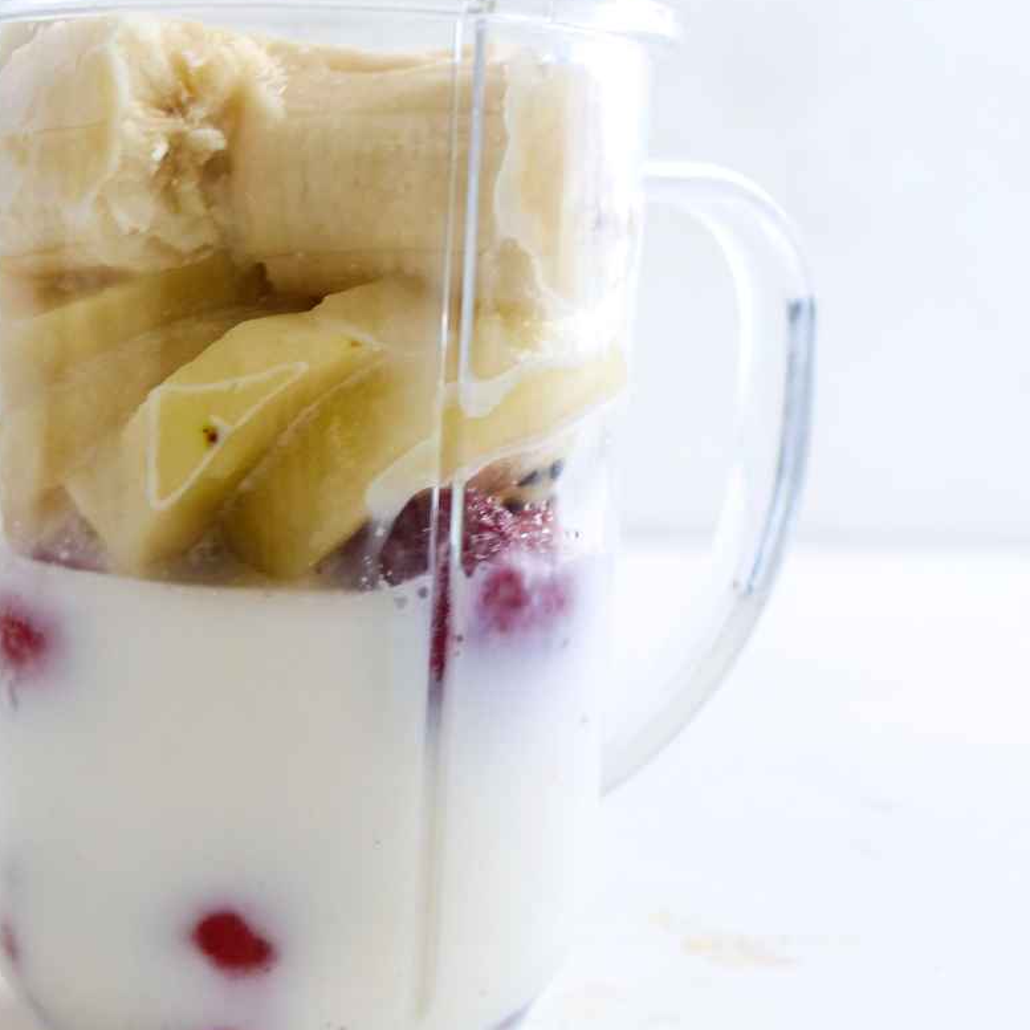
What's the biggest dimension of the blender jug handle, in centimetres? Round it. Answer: 8 cm
